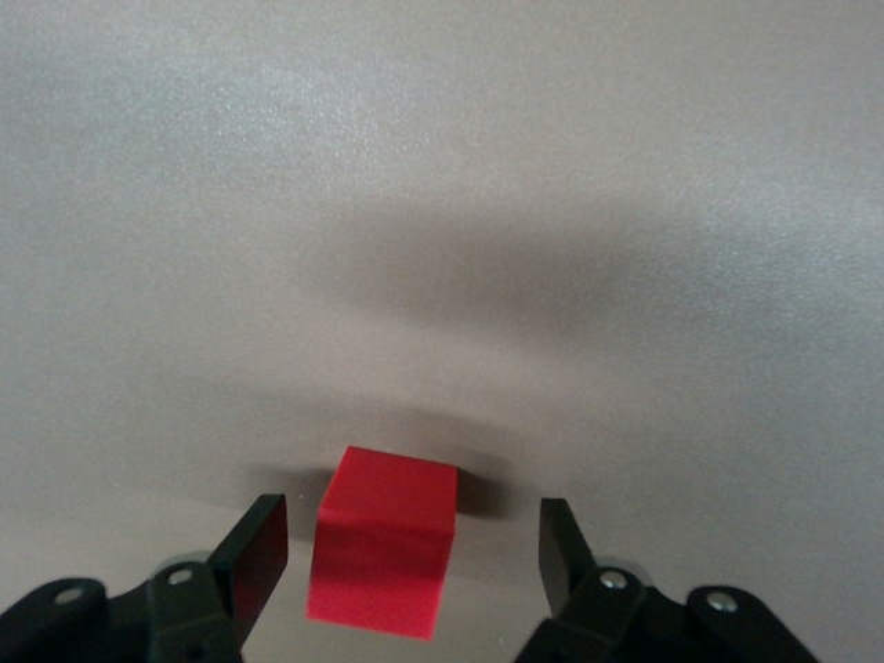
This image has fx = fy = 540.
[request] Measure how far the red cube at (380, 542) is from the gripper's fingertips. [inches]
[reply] 1.3 inches
